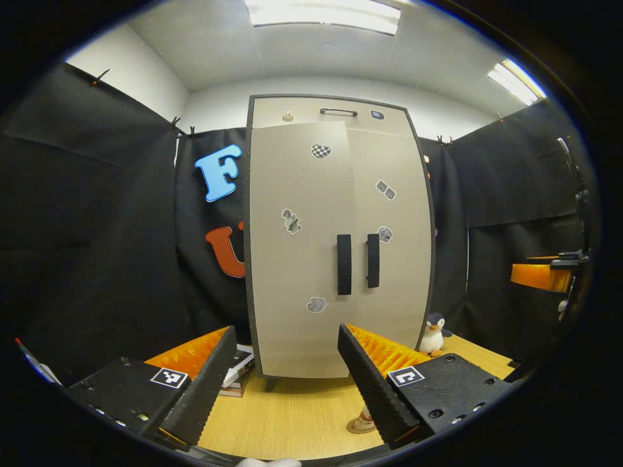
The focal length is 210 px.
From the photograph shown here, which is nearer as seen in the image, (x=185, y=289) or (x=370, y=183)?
(x=370, y=183)

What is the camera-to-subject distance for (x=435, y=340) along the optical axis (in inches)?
24.40

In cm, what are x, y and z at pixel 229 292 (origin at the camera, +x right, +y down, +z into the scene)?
(-45.2, 37.7, 106.4)

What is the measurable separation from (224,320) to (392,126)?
1.331m

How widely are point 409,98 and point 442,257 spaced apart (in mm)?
1766

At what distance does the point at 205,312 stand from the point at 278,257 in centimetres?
91.8

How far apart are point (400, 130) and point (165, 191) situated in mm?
1059

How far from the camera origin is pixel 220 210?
3.402 ft

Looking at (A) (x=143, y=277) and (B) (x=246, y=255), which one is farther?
(A) (x=143, y=277)

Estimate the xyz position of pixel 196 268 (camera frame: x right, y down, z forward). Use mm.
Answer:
(-616, 217, 1002)

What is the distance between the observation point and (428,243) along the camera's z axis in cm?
51.4

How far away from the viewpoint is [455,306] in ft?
3.638

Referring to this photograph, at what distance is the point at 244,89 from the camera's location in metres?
1.335

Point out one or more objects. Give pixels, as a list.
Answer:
- tall beige two-door cabinet (337, 246)

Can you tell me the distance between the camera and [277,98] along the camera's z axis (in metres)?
0.496

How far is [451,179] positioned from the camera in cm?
112.3

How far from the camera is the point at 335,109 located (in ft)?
1.661

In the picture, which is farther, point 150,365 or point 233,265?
point 233,265
